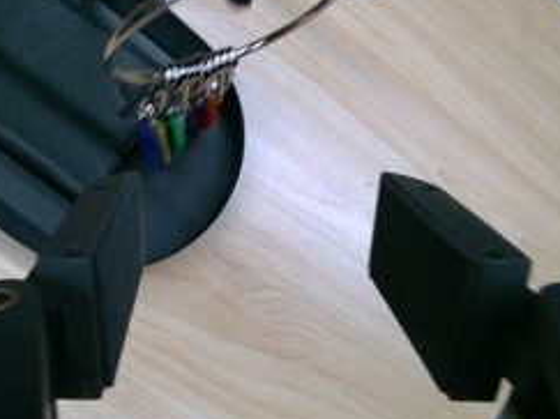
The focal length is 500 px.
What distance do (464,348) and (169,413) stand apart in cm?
25.0

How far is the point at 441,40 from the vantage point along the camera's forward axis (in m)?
0.366

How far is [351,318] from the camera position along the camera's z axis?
328 mm

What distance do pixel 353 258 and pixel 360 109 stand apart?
10.0cm

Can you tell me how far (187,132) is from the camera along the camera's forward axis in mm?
297

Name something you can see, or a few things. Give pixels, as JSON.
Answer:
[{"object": "silver key ring", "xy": [224, 14]}]

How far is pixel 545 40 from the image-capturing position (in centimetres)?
39.1

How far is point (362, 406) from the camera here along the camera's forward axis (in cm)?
32.5

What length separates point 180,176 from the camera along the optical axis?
30.2cm

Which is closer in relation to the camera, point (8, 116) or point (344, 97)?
point (8, 116)

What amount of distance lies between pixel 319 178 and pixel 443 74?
120 mm

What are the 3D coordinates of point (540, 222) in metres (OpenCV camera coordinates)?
(0.179, 0.008, 0.374)

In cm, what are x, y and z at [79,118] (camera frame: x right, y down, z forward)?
(-11.3, -5.1, 27.0)

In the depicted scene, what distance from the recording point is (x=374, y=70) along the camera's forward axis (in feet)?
1.145

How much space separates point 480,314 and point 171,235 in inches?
9.38

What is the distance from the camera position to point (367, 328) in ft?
1.083

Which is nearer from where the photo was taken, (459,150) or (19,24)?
(19,24)

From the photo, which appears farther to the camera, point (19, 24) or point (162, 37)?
point (162, 37)
